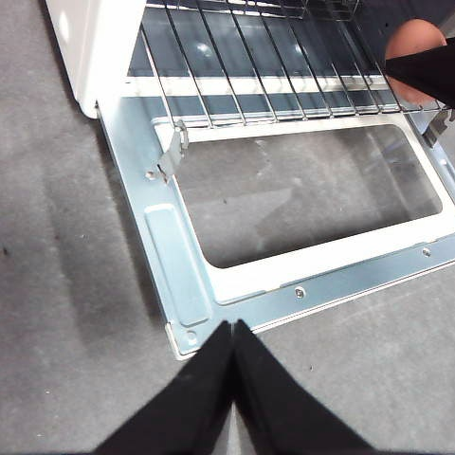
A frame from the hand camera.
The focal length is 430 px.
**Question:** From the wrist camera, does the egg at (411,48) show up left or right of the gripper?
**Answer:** right

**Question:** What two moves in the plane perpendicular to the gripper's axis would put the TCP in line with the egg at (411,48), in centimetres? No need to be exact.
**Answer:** 13 right; 8 up

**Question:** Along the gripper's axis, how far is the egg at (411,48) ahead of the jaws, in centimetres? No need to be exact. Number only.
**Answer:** 23

